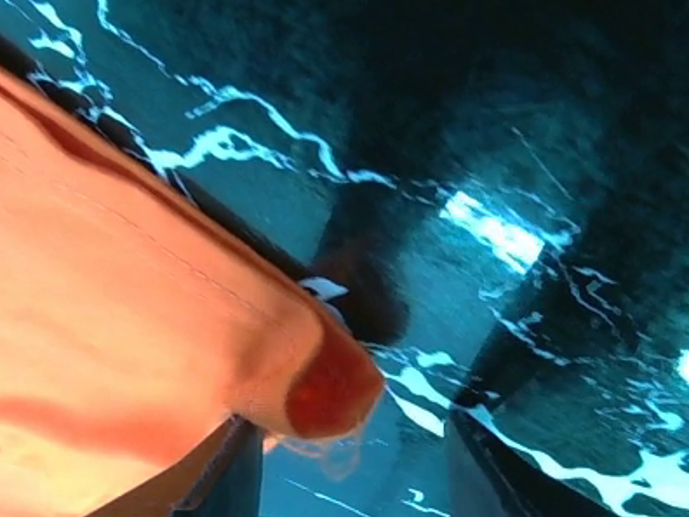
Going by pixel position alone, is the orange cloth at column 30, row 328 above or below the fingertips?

Above.

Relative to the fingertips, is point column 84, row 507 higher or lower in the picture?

Lower.

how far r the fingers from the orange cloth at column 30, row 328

About 9.6 cm.

